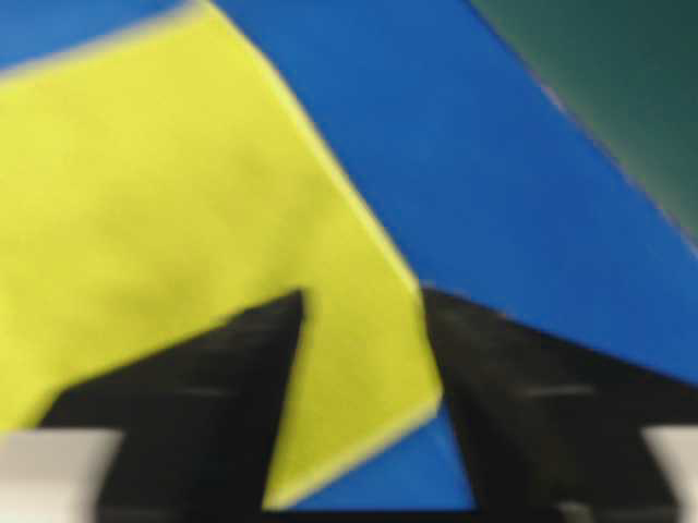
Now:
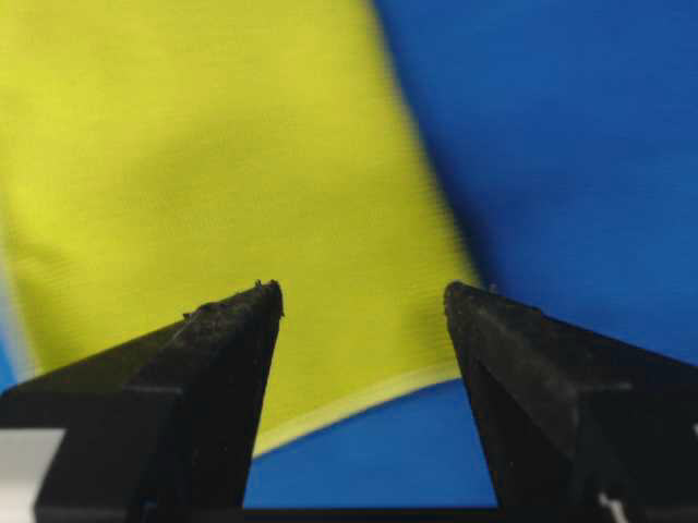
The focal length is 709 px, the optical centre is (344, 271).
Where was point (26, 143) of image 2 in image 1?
out of view
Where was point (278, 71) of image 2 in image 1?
[65, 348]
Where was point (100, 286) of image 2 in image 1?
out of view
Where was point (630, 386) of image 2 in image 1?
on the gripper
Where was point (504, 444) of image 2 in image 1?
on the gripper
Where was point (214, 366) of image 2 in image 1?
on the gripper
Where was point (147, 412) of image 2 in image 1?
on the gripper
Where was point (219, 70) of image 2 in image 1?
[22, 350]
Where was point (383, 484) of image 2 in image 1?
out of view
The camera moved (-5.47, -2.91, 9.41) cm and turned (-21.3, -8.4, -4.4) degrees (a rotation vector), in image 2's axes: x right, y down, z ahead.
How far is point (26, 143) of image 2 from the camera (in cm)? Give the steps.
Match in image 1: out of view, so can't triangulate
Depth: about 24.2 cm
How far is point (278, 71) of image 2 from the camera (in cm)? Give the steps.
Match in image 1: (65, 348)
Lens distortion: small
Corrected for the turn = (65, 348) rotated by (21.3, 8.4, 4.4) degrees = (178, 64)
Shift in x = 178 - 278 = -100 px
Pixels from centre = 178 - 344 = -166 px
Depth = (focal length * move right - pixels from centre * move ahead) / shift = (709 * (-5.47) - (-166) * 9.41) / (-100) = (-3878.23 - (-1562.06)) / (-100) = -2316.17 / (-100) = 23.2 cm
